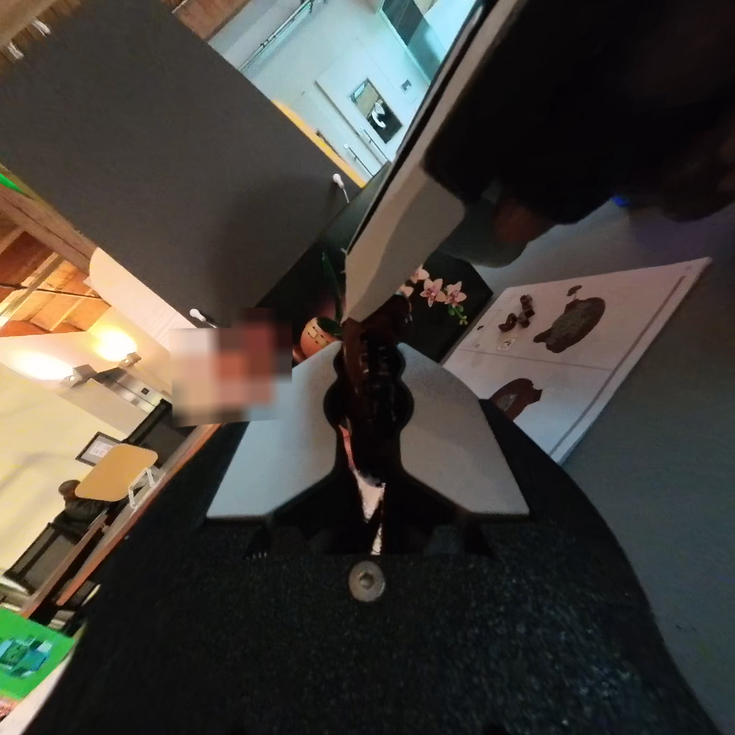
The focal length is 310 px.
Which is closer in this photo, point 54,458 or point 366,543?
point 366,543

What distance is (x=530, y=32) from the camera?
48 millimetres

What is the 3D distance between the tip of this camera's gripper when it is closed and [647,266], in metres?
0.237

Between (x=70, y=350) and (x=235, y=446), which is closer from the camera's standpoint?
(x=235, y=446)

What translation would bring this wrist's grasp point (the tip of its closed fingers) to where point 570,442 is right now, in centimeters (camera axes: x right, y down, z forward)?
(12.1, 5.4, 4.1)

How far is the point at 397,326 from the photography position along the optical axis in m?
0.114

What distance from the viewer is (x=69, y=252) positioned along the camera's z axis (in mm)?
2160

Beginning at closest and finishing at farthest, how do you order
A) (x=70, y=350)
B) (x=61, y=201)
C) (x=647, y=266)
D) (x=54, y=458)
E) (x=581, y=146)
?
(x=581, y=146) → (x=647, y=266) → (x=61, y=201) → (x=54, y=458) → (x=70, y=350)

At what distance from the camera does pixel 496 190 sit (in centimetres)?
7.4

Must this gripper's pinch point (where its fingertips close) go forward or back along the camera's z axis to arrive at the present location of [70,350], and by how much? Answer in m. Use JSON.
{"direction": "forward", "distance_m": 4.732}

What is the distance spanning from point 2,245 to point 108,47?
404.5cm

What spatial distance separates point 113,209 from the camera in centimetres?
37.9

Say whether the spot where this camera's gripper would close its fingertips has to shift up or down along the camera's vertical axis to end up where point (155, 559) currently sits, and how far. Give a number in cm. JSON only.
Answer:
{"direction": "down", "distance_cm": 4.4}

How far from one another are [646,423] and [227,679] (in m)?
0.206

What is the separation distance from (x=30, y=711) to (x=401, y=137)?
5869 millimetres

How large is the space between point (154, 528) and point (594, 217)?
1.420 ft

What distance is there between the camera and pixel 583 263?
0.290m

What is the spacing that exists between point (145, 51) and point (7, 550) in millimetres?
6039

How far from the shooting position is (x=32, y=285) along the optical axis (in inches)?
139.27

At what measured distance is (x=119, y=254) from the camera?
38.0 cm

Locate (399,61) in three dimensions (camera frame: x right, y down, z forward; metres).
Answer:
(0.460, -4.451, 4.490)

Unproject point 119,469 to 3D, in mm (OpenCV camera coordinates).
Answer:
(-1332, 550, 1657)

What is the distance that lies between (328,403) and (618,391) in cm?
18.6

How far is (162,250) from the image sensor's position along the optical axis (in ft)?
1.265

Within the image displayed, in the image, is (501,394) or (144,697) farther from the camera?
(501,394)

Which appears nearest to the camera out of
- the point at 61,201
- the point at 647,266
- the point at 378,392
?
the point at 378,392

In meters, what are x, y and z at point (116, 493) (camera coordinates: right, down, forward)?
(-1.379, 0.693, 1.695)
